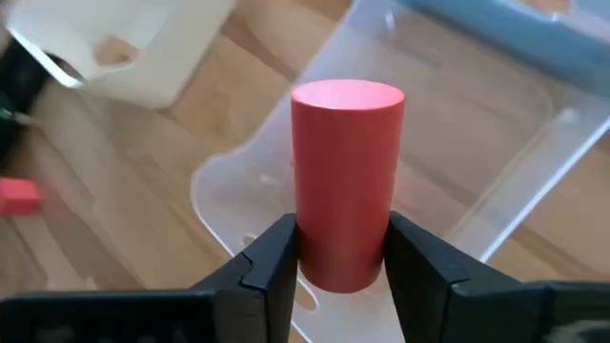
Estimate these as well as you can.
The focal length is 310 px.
Aim at the red cylinder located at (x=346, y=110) image vertical direction:
Up
